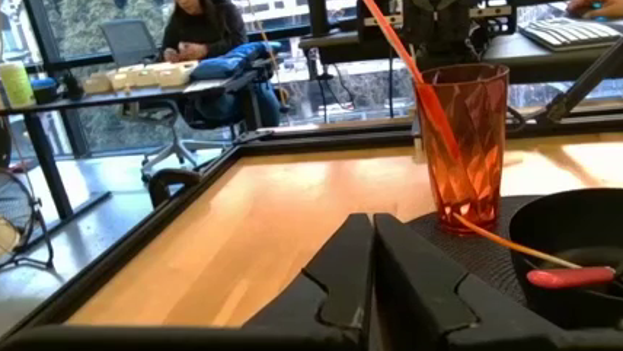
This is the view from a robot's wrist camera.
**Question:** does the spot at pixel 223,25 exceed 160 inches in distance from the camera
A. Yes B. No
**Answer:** B.

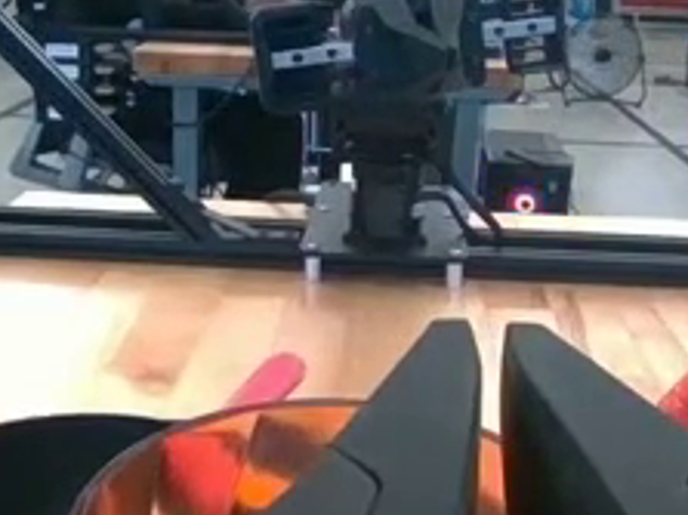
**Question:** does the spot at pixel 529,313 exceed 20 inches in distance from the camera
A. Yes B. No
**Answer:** A.

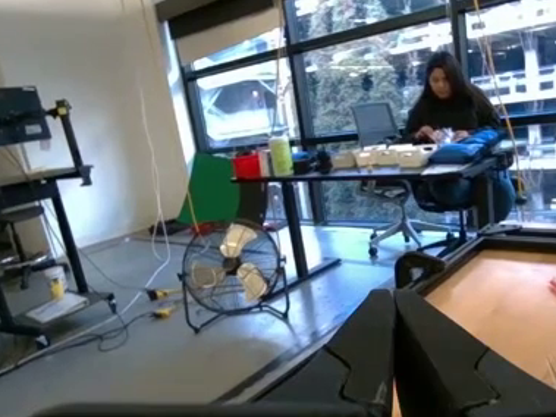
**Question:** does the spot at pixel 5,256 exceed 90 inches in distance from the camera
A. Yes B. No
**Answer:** A.

